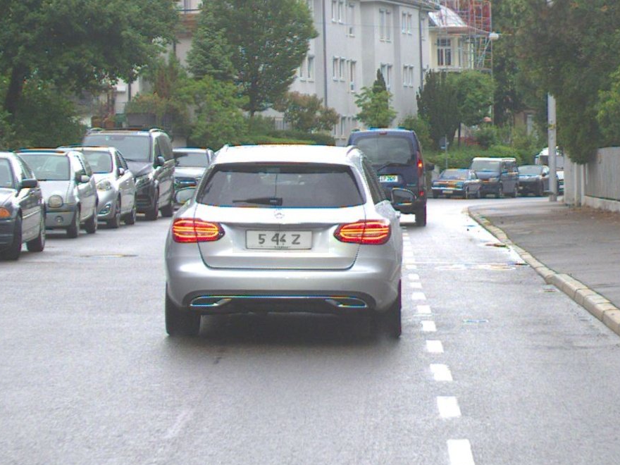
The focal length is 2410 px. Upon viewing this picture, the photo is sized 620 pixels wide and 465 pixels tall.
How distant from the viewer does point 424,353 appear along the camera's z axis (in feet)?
56.1

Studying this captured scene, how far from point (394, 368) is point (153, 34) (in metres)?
48.9

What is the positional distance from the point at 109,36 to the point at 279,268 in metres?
47.9

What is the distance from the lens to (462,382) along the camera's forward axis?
49.4 feet

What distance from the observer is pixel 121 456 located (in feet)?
38.4

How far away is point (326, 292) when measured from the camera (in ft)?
55.2

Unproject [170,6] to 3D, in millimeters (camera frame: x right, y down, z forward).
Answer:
(-3804, -6118, 65963)

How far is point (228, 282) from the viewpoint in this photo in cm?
1681

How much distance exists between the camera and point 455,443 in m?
12.2

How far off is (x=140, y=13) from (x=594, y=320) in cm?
4476

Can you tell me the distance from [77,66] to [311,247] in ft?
155

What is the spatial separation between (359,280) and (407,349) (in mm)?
719

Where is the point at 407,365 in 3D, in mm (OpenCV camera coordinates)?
(665, 901, 16503)

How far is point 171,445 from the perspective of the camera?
1196 cm

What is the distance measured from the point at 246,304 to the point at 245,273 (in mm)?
218

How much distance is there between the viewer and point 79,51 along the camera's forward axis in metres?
63.9

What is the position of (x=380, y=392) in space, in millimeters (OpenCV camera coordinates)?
(425, 960, 14602)

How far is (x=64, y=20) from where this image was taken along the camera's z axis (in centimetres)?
6320
